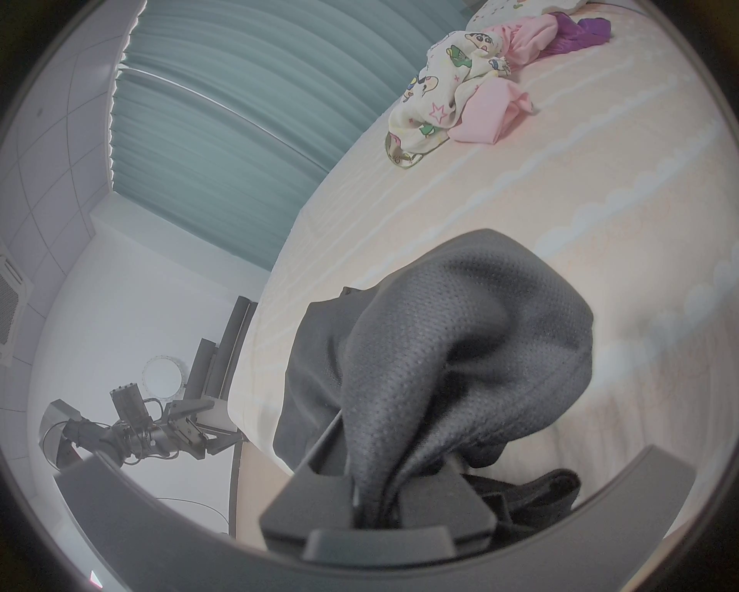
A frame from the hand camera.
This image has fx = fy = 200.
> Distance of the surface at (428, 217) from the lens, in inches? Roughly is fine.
Around 8 in.
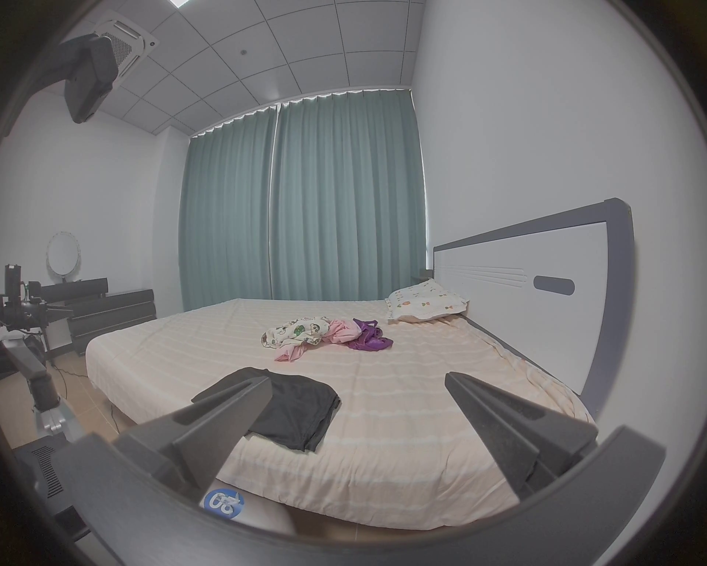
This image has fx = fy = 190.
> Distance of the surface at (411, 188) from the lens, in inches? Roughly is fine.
Around 72 in.
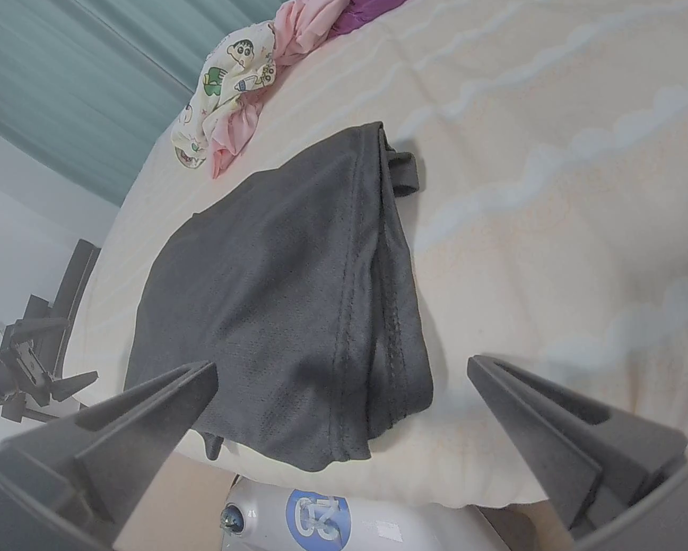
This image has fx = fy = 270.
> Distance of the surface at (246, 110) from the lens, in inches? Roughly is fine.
Around 13 in.
